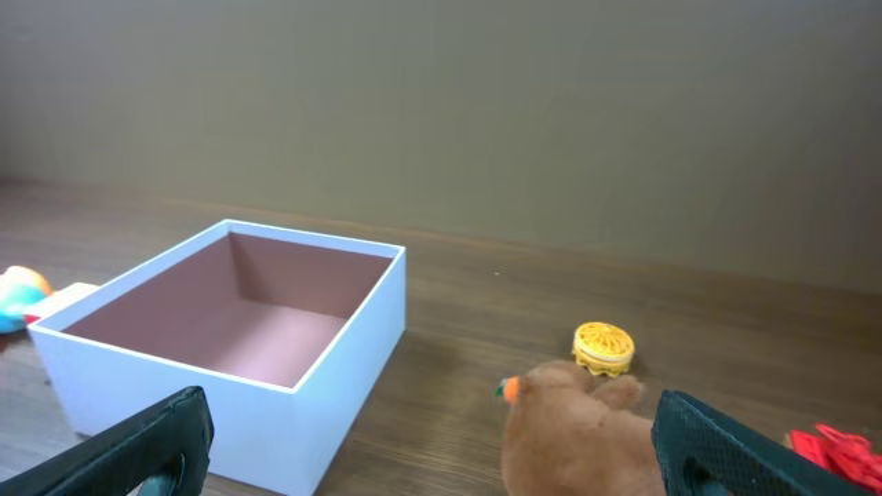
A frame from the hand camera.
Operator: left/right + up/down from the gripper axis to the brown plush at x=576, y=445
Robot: The in-plane displacement from the gripper axis to the brown plush at x=576, y=445 amounts to 72 mm to the right and 120 mm down.
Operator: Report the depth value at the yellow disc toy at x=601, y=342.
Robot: The camera is 394 mm from the yellow disc toy at x=601, y=342.
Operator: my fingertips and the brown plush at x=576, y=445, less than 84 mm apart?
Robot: no
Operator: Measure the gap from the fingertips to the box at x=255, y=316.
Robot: It's 401 mm.
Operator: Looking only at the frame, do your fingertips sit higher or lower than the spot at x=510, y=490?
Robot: In the frame, the fingertips appear higher than the spot at x=510, y=490.
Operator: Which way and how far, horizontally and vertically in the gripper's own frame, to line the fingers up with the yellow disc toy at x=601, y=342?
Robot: The sideways and vertical offset from the gripper's axis to the yellow disc toy at x=601, y=342 is 144 mm to the right and 170 mm down.
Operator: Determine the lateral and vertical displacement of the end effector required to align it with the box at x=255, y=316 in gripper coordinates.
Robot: To line the gripper up with the box at x=255, y=316 in its own frame, it should move 185 mm to the left and 180 mm down.
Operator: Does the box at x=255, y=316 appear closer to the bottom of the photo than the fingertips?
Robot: No.
